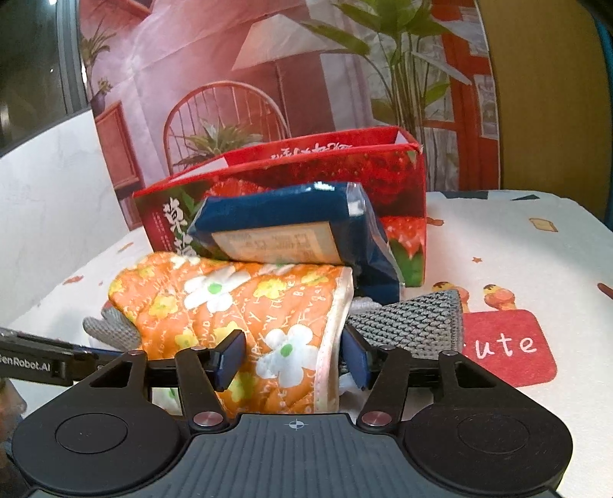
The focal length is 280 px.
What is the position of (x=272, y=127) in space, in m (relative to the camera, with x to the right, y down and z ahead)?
(-0.046, -0.353, 0.666)

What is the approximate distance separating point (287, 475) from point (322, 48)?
72.5cm

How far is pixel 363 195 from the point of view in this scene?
0.599 ft

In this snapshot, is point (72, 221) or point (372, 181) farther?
point (72, 221)

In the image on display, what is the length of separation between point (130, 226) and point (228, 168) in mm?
990

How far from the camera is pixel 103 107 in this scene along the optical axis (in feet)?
2.525

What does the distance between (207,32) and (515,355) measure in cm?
89.4

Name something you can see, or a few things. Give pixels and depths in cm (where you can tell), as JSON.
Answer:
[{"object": "red strawberry box", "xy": [345, 168], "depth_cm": 21.3}, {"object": "blue plastic pack", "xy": [283, 218]}, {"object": "grey cloth", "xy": [414, 325]}]

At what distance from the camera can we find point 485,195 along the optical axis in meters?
0.426

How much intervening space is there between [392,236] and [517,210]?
1.016 ft

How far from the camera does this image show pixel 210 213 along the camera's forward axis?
21.4cm

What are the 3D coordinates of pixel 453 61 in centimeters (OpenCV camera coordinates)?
(35.6, -45.1, 42.9)

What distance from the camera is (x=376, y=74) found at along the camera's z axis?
1.695 feet

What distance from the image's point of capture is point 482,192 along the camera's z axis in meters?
0.444

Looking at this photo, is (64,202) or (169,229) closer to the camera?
(169,229)

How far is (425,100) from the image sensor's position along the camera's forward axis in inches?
19.94

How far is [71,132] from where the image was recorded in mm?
897

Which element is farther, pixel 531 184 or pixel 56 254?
pixel 56 254
